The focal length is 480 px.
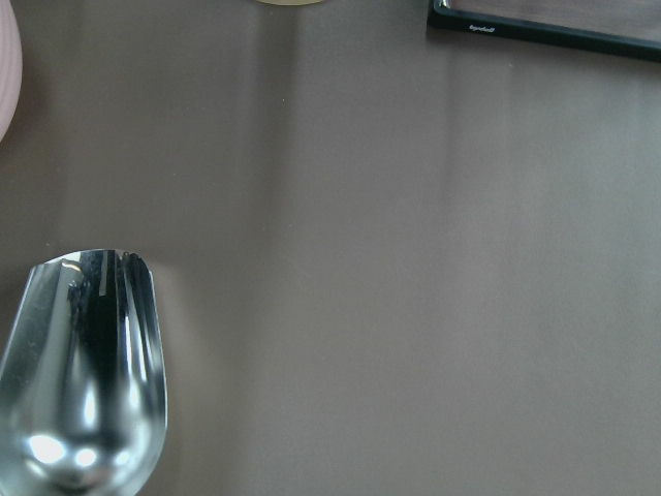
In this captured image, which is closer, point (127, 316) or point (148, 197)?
point (127, 316)

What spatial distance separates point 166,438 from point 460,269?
208 millimetres

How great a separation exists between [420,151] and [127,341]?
0.208 metres

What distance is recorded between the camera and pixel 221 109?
0.973 ft

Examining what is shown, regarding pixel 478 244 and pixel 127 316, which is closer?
pixel 127 316

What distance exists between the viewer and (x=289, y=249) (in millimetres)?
296

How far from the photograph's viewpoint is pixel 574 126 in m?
0.303

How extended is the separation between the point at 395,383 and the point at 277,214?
0.128 metres

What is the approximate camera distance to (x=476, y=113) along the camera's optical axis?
30.1cm

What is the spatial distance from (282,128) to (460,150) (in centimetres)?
11.2

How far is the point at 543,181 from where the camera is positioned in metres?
0.301

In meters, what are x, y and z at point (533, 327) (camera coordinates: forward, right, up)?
(0.299, 0.126, -0.050)

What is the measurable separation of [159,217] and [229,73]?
9.9cm

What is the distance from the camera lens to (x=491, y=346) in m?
0.298

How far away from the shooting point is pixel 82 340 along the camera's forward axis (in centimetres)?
26.8

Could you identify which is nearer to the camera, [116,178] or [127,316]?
[127,316]

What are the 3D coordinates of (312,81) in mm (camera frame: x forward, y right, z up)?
(299, -12, 103)

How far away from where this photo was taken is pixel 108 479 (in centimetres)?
26.1

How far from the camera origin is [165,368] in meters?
0.292

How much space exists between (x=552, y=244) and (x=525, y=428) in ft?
0.380

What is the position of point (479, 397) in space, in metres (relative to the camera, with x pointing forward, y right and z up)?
(0.296, 0.092, -0.094)
